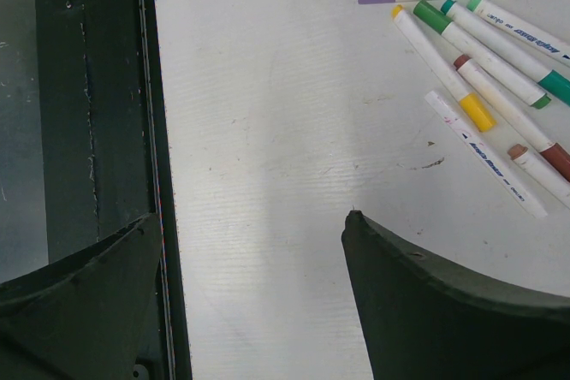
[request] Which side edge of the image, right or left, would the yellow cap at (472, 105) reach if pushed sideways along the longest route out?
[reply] left
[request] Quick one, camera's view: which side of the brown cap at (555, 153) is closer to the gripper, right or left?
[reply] left
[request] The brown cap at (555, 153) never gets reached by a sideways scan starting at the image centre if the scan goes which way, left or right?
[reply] left
